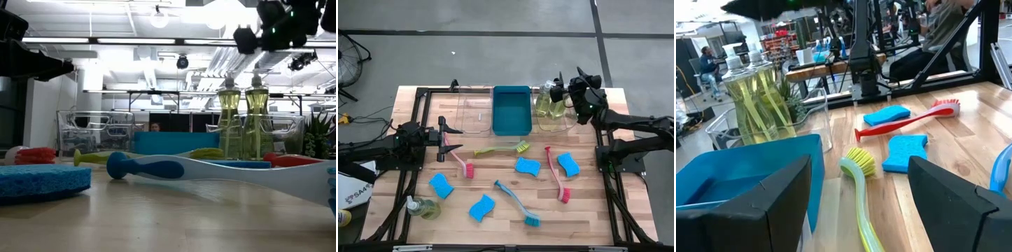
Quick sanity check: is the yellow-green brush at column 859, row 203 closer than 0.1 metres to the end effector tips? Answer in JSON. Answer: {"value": false}
